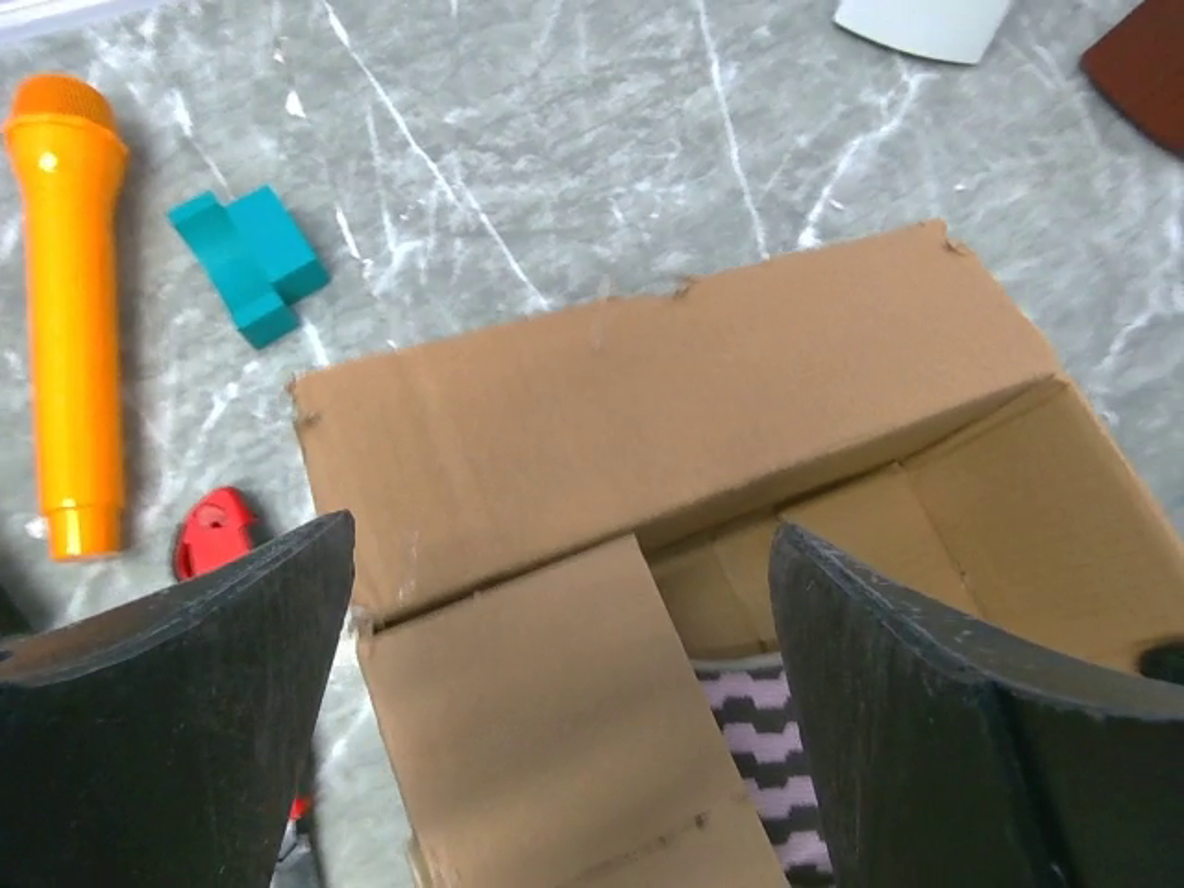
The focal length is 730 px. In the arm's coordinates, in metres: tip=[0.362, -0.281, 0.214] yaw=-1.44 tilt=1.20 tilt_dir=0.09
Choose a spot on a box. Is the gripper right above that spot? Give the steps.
Box: pixel (557, 476)
Going straight down, the gripper lands at: (542, 586)
Gap right in the image ~ 0.004 m
Gap up in the image ~ 0.036 m
Image right, in the arm's axes = (cos(yaw), sin(yaw)) = (cos(-1.44), sin(-1.44)) = (0.130, -0.991)
Image up, in the arm's axes = (-sin(yaw), cos(yaw)) = (0.991, 0.130)
Move = gap right * image right + gap up * image up = 0.004 * (0.130, -0.991) + 0.036 * (0.991, 0.130) = (0.036, 0.001) m
New position = tip + move = (0.362, -0.281) + (0.036, 0.001) = (0.398, -0.280) m
Length of the move = sqrt(0.036**2 + 0.001**2) = 0.036 m
Lined up (within 0.02 m)? 0.036 >= 0.02, so no
